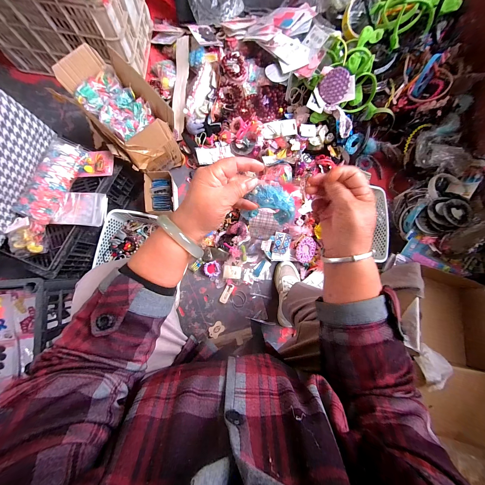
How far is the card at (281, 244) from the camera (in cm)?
76.7
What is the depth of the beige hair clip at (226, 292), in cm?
77.2
